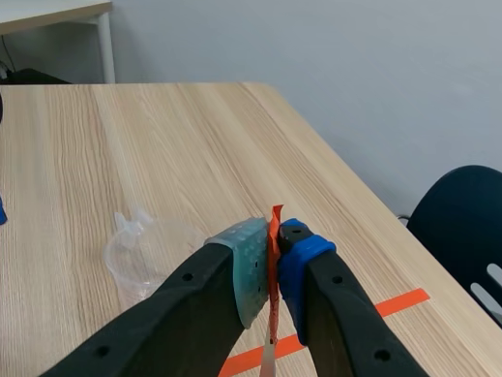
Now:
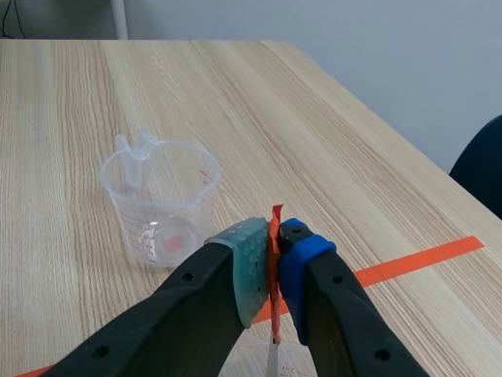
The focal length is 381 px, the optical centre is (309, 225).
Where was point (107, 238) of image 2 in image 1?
[106, 298]
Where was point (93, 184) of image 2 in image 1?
[91, 243]
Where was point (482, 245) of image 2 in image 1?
[428, 297]
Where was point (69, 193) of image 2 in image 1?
[70, 252]
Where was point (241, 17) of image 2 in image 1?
[224, 50]
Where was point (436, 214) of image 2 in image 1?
[391, 267]
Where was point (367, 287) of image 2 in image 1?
hidden
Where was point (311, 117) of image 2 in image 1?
[287, 168]
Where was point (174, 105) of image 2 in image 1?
[162, 157]
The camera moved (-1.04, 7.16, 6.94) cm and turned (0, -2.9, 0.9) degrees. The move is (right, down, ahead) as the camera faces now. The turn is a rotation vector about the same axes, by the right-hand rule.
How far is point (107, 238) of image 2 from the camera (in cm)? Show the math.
Same point in image 1: (106, 298)
Lens distortion: small
Corrected for the turn = (106, 298) rotated by (0, 2.9, -0.9) degrees = (131, 299)
Parallax in y = 299 - 238 = 61 px
Pixels from centre = 299 - 225 = 74 px
Depth = (focal length * move down - pixels from centre * move ahead) / parallax = (381 * 7.16 - 74 * 6.94) / 61 = (2727.96 - 513.56) / 61 = 2214.4 / 61 = 36.3 cm
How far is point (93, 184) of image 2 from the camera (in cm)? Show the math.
Same point in image 1: (91, 243)
Lens distortion: small
Corrected for the turn = (91, 243) rotated by (0, 2.9, -0.9) degrees = (116, 246)
Parallax in y = 246 - 184 = 62 px
Pixels from centre = 246 - 225 = 21 px
Depth = (focal length * move down - pixels from centre * move ahead) / parallax = (381 * 7.16 - 21 * 6.94) / 62 = (2727.96 - 145.74) / 62 = 2582.22 / 62 = 41.6 cm
